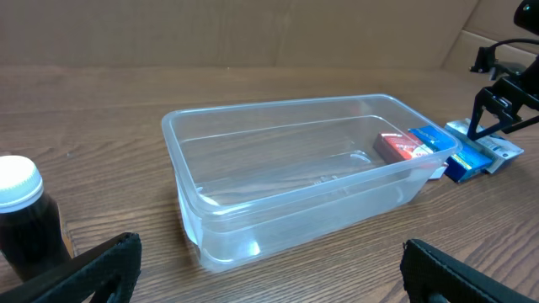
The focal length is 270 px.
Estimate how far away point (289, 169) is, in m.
0.378
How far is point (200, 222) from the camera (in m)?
0.185
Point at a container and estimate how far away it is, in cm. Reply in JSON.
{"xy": [285, 177], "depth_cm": 36.3}
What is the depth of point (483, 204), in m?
0.396
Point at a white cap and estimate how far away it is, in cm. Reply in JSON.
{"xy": [21, 181], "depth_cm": 15.6}
